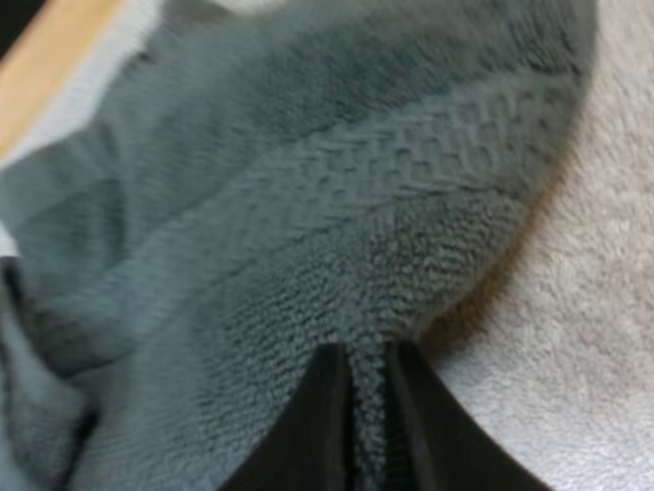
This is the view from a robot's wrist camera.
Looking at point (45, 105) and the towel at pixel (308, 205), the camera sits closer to the towel at pixel (308, 205).
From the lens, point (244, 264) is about 13.3 cm away.
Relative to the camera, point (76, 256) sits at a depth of 16.2 cm.
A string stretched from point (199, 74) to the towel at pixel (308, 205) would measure 4.6 cm.
